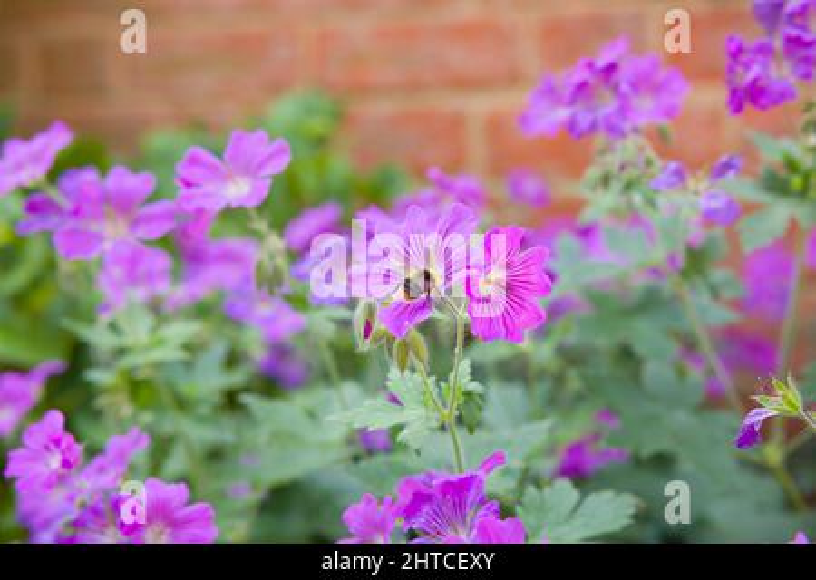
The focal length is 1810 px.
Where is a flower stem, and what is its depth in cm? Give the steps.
Location: (456, 394)
Opposite edges: (457, 310), (457, 470)
Span in pixels = 470 - 310 = 160 px
True span ~ 5.9 cm
Depth = focal length * true span / span in pixels = 1810 * 5.9 / 160 = 66.7 cm
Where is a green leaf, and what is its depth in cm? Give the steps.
Location: (573, 513)
Opposite edges: (519, 513), (633, 512)
Span in pixels = sqrt((633 - 519)**2 + (513 - 512)**2) = 114 px
True span ~ 4.5 cm
Depth = focal length * true span / span in pixels = 1810 * 4.5 / 114 = 71.4 cm
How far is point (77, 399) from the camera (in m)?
1.095
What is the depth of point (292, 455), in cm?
85.7
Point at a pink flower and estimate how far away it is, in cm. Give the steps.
Location: (98, 212)
Opposite edges: (19, 223), (174, 203)
Span in pixels = sqrt((174 - 19)**2 + (223 - 203)**2) = 156 px
True span ~ 6.9 cm
Depth = focal length * true span / span in pixels = 1810 * 6.9 / 156 = 80.1 cm
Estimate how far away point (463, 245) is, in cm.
62.7
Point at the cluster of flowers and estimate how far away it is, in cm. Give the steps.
Location: (454, 272)
Opposite edges: (352, 265), (548, 290)
Span in pixels = sqrt((548 - 352)**2 + (290 - 265)**2) = 198 px
True span ~ 6.9 cm
Depth = focal length * true span / span in pixels = 1810 * 6.9 / 198 = 63.1 cm
